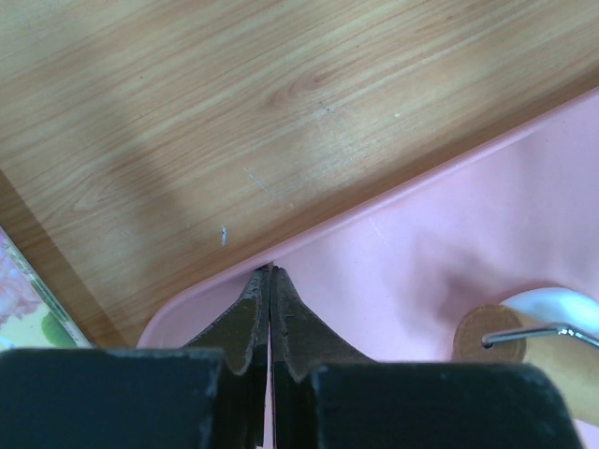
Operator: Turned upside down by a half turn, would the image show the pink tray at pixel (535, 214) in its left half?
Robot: yes
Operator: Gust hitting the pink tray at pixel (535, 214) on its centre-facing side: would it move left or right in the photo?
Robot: right
